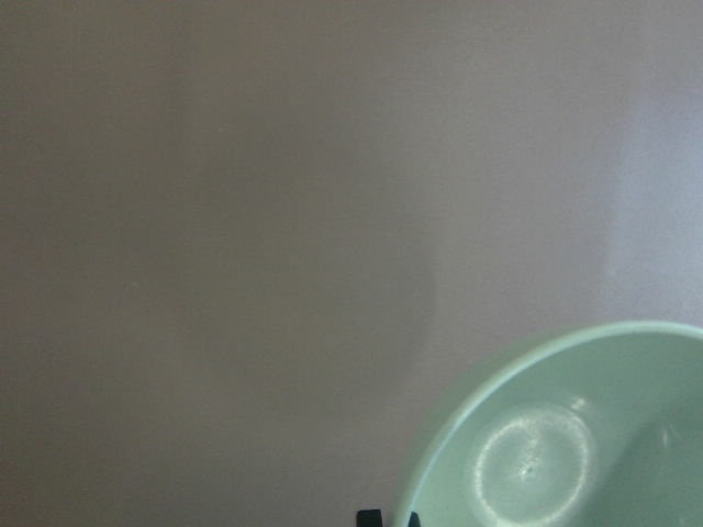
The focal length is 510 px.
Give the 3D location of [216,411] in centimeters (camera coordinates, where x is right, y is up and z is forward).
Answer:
(-6.6, -7.1, 25.0)

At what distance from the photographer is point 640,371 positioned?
189 mm

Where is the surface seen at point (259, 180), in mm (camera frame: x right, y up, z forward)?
(-46, 43, 257)

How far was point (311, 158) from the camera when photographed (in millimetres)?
265

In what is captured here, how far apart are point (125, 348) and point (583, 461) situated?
20.5cm

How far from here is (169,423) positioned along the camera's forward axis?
0.243m

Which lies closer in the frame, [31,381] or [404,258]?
[31,381]

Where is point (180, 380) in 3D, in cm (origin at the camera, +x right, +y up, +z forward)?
(-8.2, -5.5, 24.5)

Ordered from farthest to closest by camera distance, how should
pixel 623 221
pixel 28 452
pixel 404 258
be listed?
pixel 623 221
pixel 404 258
pixel 28 452

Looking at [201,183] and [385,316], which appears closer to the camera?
[201,183]

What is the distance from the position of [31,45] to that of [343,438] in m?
0.239

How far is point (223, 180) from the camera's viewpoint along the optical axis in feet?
0.827

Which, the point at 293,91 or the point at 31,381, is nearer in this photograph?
the point at 31,381

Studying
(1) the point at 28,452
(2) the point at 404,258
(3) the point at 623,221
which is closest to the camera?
(1) the point at 28,452

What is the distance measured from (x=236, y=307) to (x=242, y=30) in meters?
0.139

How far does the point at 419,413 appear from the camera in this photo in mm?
281

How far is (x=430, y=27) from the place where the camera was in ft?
0.934

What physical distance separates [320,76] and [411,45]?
5.6 centimetres

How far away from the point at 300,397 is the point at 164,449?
0.069m

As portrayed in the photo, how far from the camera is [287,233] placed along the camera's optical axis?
261mm

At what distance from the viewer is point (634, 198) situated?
1.063 ft

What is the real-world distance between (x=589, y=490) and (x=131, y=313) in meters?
0.213

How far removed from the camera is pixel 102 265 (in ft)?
0.774
